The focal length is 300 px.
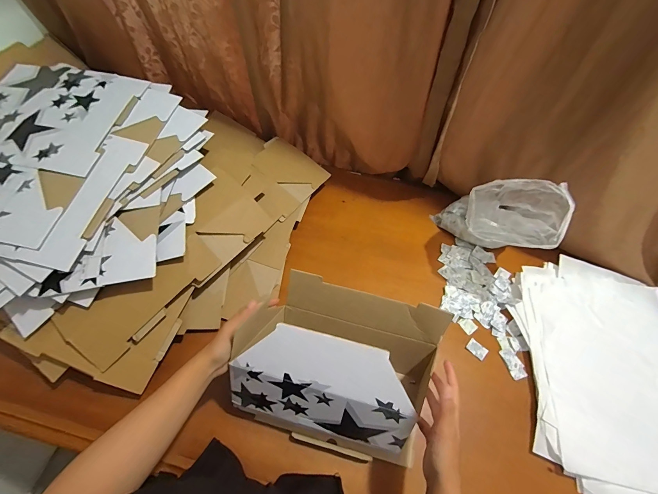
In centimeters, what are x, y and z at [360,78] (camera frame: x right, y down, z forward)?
(6.5, -34.6, 61.8)

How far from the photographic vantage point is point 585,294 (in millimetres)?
652

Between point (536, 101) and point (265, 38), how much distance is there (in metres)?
0.55

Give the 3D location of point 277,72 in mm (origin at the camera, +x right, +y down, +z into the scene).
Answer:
(-120, -406, 702)

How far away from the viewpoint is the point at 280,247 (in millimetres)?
684

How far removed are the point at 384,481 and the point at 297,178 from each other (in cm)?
64.5

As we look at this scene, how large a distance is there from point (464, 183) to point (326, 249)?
1.275ft

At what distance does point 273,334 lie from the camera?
41.5cm

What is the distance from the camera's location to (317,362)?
0.41 m

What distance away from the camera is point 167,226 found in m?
0.56

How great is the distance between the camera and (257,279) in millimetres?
651

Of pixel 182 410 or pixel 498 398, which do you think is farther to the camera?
pixel 498 398

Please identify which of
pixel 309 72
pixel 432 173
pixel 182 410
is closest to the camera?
pixel 182 410

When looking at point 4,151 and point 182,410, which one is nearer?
point 182,410

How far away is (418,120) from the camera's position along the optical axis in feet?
2.17

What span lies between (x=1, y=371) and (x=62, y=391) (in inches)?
4.24

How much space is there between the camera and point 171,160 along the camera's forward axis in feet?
1.94

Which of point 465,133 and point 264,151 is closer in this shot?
point 465,133

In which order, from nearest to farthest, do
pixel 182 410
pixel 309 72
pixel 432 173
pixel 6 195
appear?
pixel 182 410 → pixel 6 195 → pixel 309 72 → pixel 432 173

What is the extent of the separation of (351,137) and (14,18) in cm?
79.3

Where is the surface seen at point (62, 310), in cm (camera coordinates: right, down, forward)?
(-44.7, 10.6, 50.4)

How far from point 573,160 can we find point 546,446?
1.678 ft

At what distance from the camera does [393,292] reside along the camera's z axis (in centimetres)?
67.3
